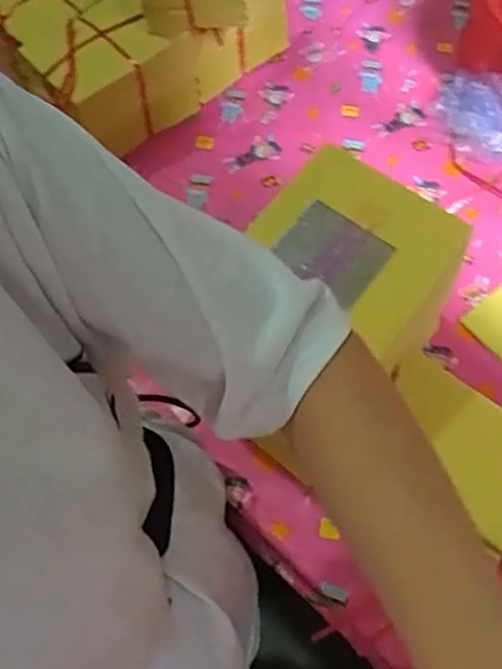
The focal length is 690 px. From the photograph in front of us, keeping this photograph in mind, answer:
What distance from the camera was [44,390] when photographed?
251 millimetres

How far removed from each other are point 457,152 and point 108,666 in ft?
2.415

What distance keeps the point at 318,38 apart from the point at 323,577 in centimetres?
72.9

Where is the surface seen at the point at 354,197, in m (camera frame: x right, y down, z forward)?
(0.095, -0.126, 0.621)

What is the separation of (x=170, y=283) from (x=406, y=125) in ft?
2.239

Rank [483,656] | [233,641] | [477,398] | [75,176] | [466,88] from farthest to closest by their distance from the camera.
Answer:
[466,88], [477,398], [233,641], [75,176], [483,656]

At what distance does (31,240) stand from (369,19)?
0.866m

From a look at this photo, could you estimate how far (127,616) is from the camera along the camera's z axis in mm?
300

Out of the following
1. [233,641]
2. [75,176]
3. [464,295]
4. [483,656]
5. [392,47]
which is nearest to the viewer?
[483,656]

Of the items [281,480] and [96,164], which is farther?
[281,480]

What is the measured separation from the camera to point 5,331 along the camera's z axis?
9.44 inches

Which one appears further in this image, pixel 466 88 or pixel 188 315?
pixel 466 88

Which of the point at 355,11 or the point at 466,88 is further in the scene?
the point at 355,11

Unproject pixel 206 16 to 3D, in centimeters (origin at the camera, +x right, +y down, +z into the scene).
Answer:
(-5.3, -37.6, 79.0)

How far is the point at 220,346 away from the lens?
303mm

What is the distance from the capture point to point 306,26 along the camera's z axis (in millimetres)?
991

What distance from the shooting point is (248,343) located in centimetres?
30.3

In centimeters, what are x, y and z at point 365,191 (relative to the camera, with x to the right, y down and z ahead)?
(10.4, -13.1, 61.6)

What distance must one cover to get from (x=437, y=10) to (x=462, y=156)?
1.010ft

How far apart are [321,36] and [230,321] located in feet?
2.641

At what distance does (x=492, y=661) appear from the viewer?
0.242 m

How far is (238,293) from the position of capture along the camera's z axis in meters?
0.301

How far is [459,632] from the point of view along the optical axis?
0.248m
